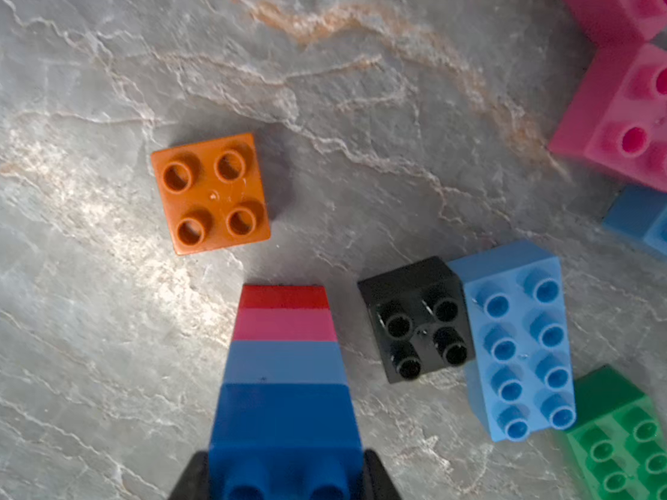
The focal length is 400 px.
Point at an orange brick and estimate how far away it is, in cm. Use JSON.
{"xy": [211, 191], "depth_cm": 12.3}
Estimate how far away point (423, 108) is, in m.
0.135
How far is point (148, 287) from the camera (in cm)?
15.4
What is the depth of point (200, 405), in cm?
17.0
